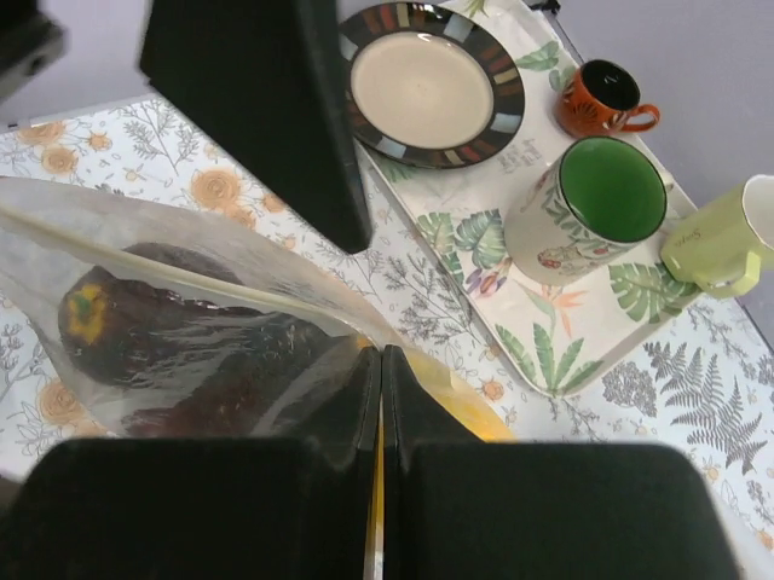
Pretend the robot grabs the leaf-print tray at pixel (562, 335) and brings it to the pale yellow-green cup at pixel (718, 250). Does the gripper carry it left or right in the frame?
Right.

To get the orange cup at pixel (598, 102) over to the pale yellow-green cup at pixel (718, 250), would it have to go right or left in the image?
Right.

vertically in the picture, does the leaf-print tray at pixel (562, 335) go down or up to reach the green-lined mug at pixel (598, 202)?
Up.

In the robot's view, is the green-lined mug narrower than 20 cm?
Yep.

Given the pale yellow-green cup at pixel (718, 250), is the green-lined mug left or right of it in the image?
Left.

